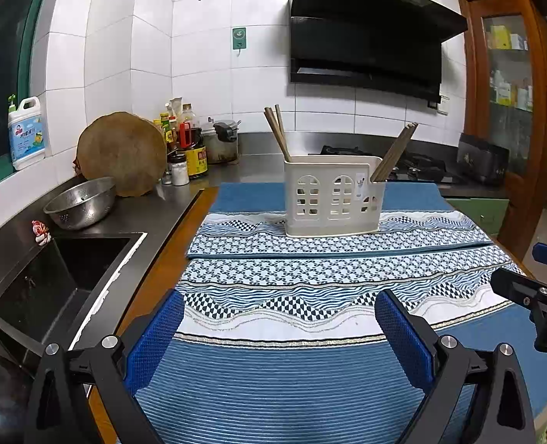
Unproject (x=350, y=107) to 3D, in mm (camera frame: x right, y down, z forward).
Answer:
(409, -619, 1132)

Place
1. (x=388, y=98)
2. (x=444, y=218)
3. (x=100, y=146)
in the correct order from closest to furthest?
1. (x=444, y=218)
2. (x=100, y=146)
3. (x=388, y=98)

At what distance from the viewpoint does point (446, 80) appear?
0.999 meters

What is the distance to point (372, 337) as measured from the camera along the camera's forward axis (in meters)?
0.246

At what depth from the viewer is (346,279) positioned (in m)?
0.344

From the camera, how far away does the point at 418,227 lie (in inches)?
17.86

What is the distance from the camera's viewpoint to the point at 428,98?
3.344 feet

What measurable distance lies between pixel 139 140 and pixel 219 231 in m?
0.463

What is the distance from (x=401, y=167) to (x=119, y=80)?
128.4cm

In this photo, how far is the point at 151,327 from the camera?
0.076 m

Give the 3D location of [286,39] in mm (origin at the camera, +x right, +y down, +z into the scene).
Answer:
(61, -933, 953)

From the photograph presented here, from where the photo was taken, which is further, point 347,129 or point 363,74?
point 347,129

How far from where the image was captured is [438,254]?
1.228ft

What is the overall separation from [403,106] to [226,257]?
1315mm

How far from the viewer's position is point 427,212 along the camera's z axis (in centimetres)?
53.0

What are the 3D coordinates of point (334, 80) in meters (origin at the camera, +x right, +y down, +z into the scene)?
(0.300, -0.711, 1.014)

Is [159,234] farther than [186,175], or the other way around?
[186,175]

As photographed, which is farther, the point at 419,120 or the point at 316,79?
the point at 419,120

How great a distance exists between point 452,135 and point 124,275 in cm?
179.2

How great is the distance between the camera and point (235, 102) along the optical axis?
111.5 cm

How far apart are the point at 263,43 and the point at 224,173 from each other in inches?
28.86

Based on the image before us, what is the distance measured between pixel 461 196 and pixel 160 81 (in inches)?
58.21

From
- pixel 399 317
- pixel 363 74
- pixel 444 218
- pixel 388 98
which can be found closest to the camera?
pixel 399 317
